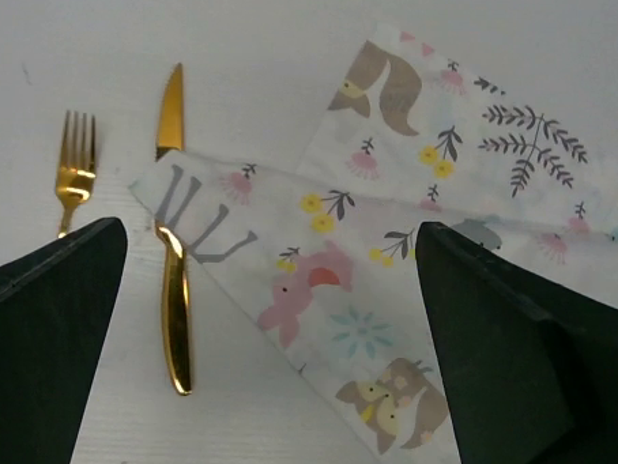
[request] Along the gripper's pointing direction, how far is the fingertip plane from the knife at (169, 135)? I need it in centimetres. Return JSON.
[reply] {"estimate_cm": 16.6}
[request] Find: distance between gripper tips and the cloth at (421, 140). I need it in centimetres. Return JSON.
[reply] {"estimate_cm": 25.8}
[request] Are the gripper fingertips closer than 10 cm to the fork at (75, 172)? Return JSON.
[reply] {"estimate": false}
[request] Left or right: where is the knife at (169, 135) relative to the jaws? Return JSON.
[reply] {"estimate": "left"}
